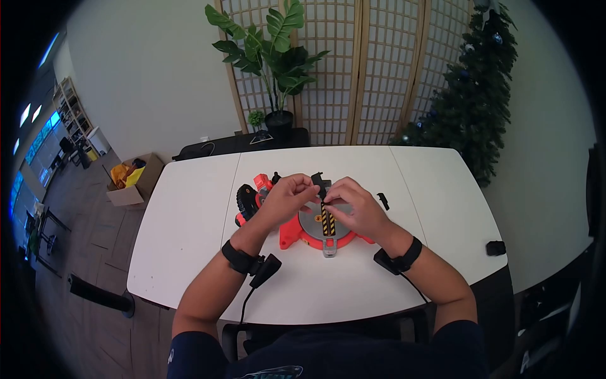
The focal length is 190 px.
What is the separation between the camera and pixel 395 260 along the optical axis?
1.087ft

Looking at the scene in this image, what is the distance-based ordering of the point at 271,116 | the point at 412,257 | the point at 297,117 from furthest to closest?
the point at 297,117 > the point at 271,116 > the point at 412,257

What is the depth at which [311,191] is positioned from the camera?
1.116 ft

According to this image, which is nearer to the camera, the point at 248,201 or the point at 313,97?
the point at 248,201

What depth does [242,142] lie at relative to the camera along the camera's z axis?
1262mm

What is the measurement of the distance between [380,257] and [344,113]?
1.117 m

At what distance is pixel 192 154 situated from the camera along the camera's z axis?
1.178m

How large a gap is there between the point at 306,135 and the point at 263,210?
3.424ft

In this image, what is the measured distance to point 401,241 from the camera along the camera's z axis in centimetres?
31.0

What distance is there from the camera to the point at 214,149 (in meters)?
1.226

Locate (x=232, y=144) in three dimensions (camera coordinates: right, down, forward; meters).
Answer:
(-0.518, -0.337, 1.247)

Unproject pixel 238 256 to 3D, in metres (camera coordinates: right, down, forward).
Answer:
(-0.111, 0.103, 0.289)

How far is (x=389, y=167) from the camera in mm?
661

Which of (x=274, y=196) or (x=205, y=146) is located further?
(x=205, y=146)

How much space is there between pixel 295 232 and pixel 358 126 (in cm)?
109.7

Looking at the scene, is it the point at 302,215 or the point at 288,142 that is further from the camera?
the point at 288,142

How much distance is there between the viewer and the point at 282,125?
1.167 meters

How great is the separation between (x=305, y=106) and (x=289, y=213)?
1.072m

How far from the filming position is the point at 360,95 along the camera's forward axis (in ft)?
3.672

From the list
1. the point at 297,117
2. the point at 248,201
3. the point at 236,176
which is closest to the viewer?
the point at 248,201

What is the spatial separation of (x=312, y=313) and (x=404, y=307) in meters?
0.236

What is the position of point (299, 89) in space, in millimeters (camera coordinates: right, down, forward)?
(-48, -614, 1036)

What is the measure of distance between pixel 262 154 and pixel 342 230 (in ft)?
1.485
